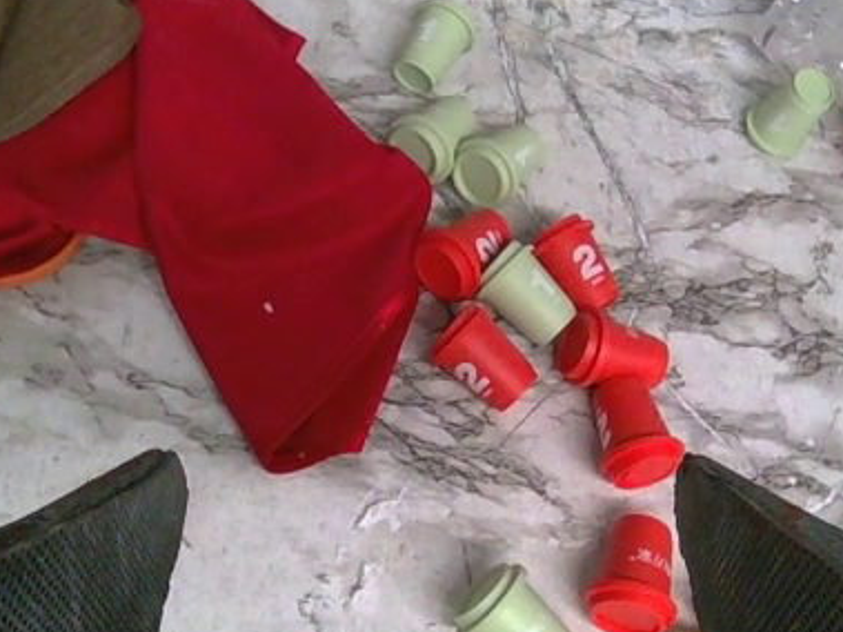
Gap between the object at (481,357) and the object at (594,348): 0.6 inches
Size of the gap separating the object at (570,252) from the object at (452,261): 0.4 inches
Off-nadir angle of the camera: 30°
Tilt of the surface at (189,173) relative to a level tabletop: 13°
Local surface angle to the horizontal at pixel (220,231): 36°
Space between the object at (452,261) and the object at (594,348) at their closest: 1.7 inches
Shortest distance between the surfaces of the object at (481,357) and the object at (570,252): 1.7 inches
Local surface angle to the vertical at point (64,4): 79°
